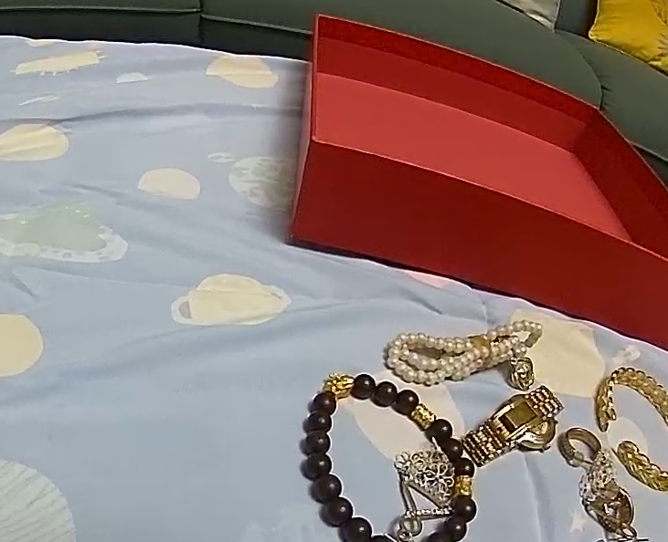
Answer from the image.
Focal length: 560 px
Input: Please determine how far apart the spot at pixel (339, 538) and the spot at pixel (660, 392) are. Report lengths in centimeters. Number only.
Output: 18.5
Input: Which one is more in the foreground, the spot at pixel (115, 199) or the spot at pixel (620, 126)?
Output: spot at pixel (115, 199)
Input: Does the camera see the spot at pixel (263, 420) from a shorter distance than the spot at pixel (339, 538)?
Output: No.
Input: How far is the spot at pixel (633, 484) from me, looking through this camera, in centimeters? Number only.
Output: 19.5
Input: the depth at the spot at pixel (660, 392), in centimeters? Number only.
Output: 23.9
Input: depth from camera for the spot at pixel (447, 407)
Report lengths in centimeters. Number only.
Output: 19.7
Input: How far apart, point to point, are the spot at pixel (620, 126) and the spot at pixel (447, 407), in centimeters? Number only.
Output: 94.5
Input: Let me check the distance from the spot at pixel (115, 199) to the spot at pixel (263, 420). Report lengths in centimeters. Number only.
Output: 13.3
